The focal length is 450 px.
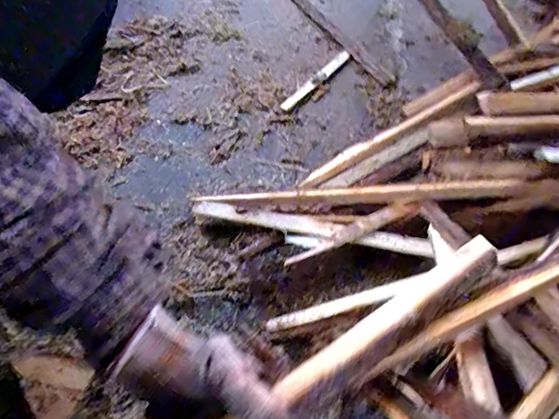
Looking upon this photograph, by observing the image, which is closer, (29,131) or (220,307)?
(29,131)

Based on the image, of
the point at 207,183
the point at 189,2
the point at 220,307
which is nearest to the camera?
the point at 220,307

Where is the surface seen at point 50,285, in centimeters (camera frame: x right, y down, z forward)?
(-14.9, 5.0, 29.4)

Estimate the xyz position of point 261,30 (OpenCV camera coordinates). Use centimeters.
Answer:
(-3.4, -34.0, 85.7)

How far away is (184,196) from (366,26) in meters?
0.55

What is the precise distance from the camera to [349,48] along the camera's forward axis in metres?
0.83

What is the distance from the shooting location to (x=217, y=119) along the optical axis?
2.293 feet

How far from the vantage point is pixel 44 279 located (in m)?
0.29

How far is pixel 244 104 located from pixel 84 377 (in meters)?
0.46

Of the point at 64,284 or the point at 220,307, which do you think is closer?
the point at 64,284

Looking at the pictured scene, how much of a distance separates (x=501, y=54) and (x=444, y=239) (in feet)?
1.79

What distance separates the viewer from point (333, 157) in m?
0.64

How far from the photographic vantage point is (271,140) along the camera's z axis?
0.68 m

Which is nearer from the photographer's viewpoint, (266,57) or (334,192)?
(334,192)

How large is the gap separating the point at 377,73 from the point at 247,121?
26.5 cm

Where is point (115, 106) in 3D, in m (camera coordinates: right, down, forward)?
(-0.246, -0.155, 0.680)

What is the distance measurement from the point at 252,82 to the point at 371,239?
0.39 meters

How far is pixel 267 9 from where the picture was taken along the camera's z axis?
2.986ft

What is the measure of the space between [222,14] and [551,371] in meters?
0.79

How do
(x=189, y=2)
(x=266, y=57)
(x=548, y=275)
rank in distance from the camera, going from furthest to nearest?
(x=189, y=2) > (x=266, y=57) > (x=548, y=275)

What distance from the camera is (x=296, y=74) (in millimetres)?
789

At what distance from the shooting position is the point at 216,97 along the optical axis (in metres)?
0.73

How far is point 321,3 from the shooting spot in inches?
37.14
